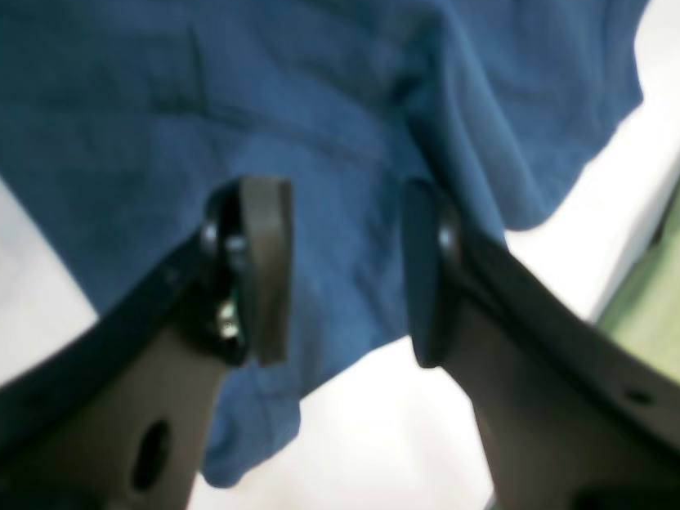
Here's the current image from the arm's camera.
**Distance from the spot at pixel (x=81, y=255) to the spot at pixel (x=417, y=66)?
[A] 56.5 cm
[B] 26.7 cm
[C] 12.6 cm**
C

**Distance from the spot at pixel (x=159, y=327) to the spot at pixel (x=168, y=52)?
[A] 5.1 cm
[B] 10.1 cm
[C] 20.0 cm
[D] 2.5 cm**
B

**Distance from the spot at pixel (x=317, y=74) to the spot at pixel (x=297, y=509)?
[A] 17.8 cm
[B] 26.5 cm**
A

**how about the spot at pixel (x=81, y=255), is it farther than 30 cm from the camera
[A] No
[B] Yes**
A

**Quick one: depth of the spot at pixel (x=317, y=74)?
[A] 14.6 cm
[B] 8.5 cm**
A

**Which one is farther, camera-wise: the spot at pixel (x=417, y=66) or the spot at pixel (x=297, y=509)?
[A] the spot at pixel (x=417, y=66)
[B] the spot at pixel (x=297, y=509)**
B

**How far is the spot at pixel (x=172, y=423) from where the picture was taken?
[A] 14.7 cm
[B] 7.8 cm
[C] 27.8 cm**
B

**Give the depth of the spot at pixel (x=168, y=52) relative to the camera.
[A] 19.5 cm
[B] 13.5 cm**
B

